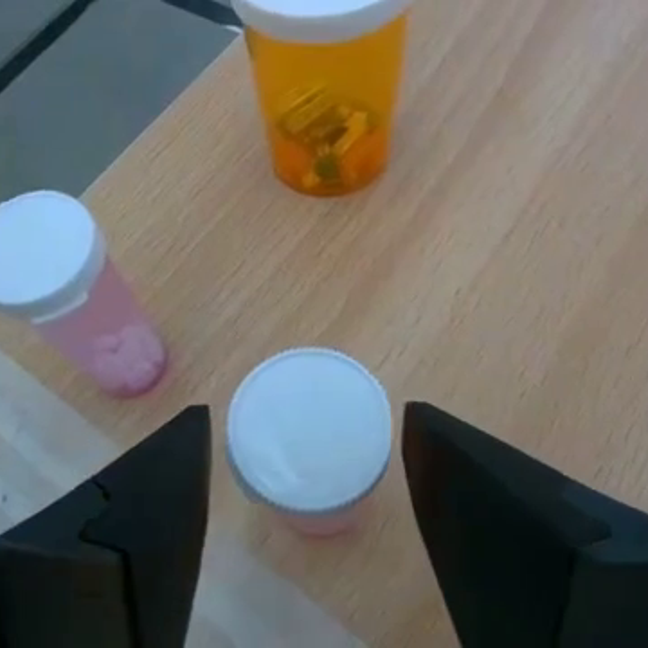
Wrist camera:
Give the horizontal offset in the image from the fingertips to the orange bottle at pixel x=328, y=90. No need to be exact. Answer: right: 1 cm
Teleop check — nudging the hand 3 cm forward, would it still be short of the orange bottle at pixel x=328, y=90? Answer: yes
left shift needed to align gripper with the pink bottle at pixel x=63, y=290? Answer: yes
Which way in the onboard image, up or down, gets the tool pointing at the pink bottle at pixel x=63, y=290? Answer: up
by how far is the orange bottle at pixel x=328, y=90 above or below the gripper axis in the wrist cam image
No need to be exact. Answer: up: 6 cm
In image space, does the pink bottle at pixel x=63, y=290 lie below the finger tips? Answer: no
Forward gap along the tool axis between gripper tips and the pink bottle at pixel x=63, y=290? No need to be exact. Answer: 1 cm
